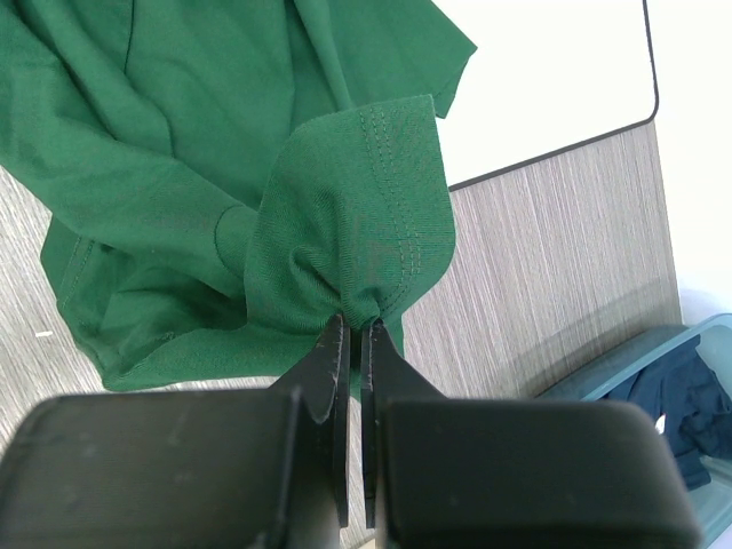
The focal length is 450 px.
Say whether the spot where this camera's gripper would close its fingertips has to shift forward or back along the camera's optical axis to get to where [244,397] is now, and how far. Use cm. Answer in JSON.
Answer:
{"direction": "back", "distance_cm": 10.8}

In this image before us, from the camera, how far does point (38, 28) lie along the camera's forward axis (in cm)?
24.2

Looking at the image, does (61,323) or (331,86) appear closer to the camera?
(61,323)

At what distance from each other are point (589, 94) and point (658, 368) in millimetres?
305

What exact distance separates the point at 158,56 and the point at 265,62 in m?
0.068

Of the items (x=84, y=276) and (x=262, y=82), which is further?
(x=262, y=82)

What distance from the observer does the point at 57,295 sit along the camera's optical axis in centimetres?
26.5

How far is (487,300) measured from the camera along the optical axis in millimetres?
418

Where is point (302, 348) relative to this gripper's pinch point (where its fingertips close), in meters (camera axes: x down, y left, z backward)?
(0.008, 0.020, -0.010)

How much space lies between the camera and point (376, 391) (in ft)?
0.277

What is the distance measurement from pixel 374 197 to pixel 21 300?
0.256 meters

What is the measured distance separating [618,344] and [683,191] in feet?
0.620

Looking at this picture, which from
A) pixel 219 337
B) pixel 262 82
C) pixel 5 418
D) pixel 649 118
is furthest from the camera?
pixel 649 118

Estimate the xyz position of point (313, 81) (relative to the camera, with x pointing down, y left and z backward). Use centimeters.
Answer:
(-13.9, 3.9, -32.2)

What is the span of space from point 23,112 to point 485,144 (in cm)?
33.1

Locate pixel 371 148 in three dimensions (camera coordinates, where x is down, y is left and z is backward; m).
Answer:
(-0.037, -0.001, -0.131)

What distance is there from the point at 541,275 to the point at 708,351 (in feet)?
0.775

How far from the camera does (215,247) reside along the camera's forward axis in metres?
0.232

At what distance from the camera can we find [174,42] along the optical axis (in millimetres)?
285

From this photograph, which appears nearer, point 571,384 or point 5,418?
point 5,418

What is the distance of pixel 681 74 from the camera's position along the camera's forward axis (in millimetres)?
464

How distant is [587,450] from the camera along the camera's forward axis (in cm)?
3.2

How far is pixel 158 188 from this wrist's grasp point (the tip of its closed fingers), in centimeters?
15.9

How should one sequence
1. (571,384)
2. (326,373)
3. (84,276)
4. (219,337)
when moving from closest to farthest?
(326,373), (219,337), (84,276), (571,384)

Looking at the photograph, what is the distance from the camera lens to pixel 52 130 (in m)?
0.231

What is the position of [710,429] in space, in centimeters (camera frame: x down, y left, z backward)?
(18.4, -40.7, -52.5)

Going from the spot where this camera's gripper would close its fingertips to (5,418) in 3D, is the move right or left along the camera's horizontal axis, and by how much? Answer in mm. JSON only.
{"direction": "left", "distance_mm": 25}
